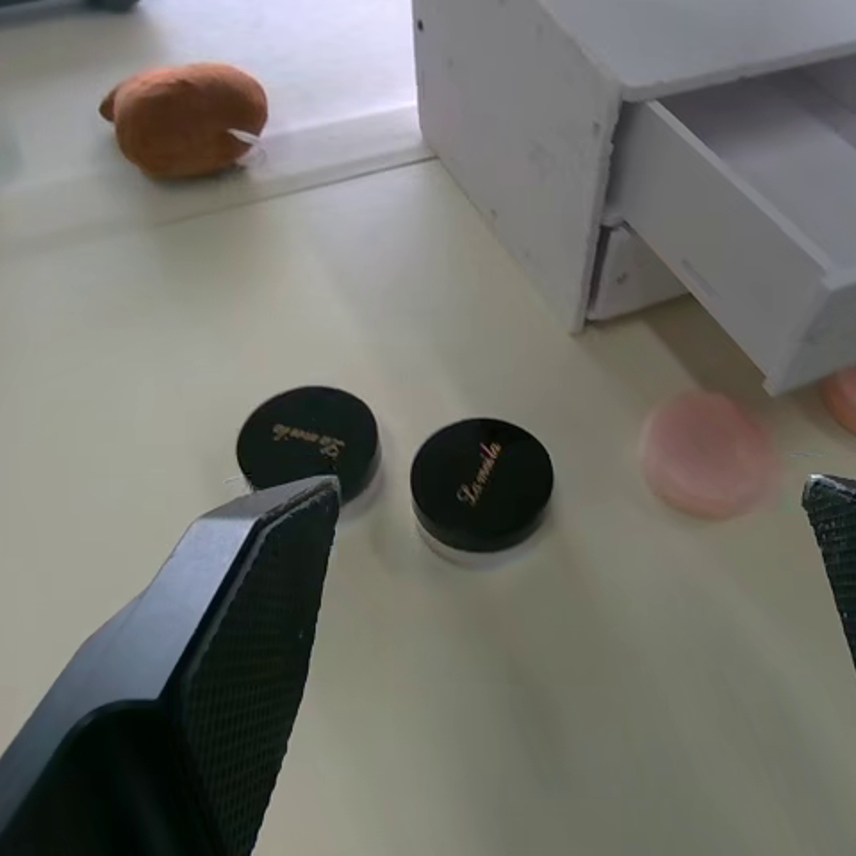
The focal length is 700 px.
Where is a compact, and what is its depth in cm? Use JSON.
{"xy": [482, 477], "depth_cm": 26.3}
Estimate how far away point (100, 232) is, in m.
0.38
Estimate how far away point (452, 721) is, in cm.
22.8
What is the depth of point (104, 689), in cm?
5.8
